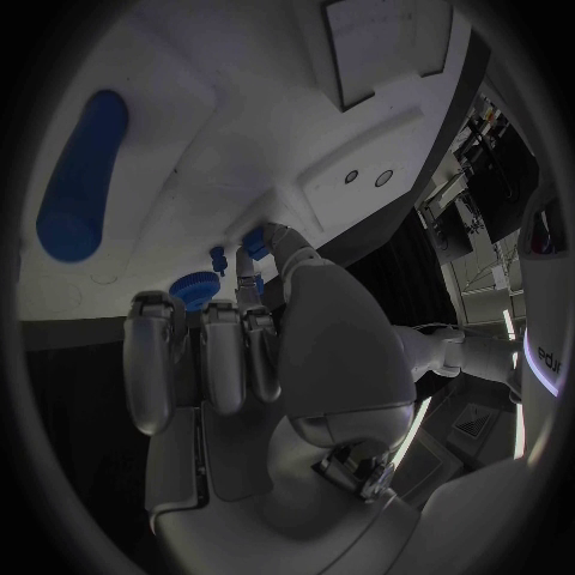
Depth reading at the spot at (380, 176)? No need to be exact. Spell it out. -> thirteen centimetres
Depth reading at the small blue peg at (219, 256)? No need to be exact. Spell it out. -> fourteen centimetres
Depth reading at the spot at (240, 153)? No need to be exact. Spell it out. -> seven centimetres
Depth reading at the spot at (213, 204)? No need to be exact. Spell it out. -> nine centimetres
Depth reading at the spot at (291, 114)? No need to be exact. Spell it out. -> six centimetres
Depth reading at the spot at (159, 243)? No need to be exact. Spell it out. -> nine centimetres
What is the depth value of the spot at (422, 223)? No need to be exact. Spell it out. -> one hundred two centimetres
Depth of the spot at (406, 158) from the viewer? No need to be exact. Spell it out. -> twelve centimetres
